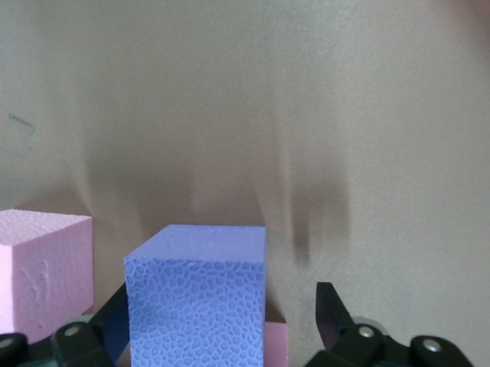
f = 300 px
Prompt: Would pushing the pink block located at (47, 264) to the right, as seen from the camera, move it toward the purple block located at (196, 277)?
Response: yes

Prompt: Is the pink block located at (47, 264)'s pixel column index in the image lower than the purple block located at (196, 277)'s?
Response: yes

